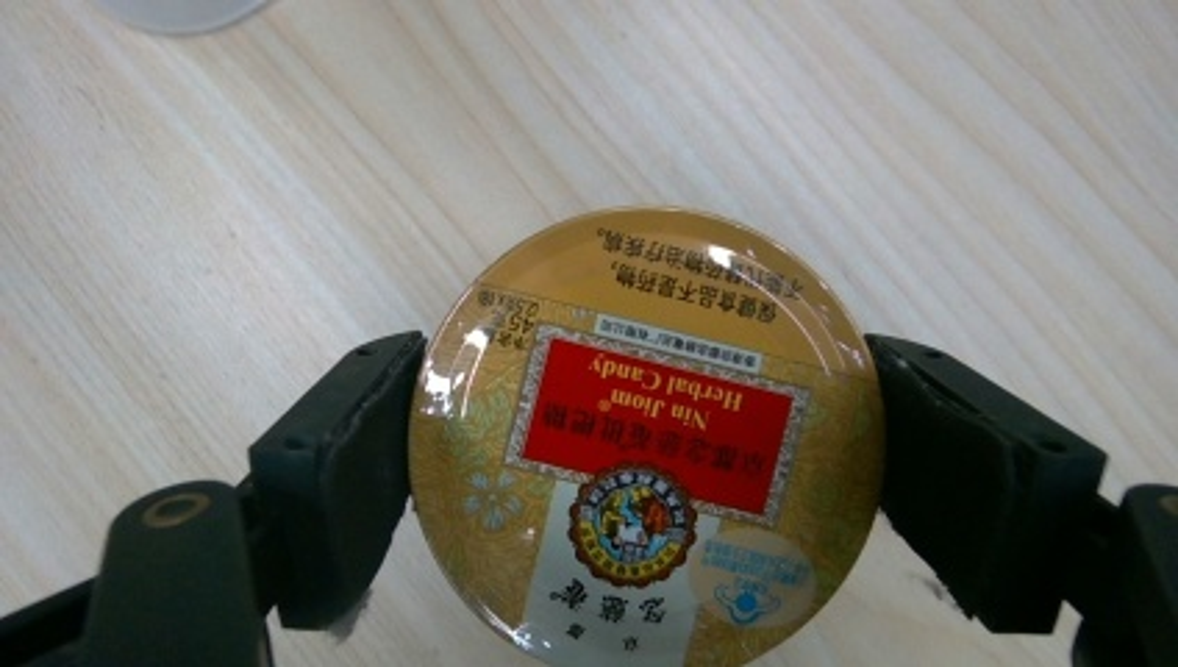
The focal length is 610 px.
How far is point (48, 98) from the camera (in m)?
0.140
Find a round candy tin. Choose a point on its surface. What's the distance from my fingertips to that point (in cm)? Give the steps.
Where the fingertips would meet: pixel (635, 368), depth ≈ 11.2 cm
Round candy tin: pixel (648, 423), depth ≈ 7.6 cm
Ahead = object depth - fingertip depth = 7.6 - 11.2 = -3.6 cm
Right of the fingertips ≈ -0.1 cm
Down from the fingertips ≈ 0.5 cm
Straight-line distance = sqrt(ahead^2 + right^2 + down^2) = sqrt((-3.6)^2 + (-0.1)^2 + 0.5^2) = 3.6 cm
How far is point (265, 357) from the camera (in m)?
0.140
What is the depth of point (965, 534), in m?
0.069
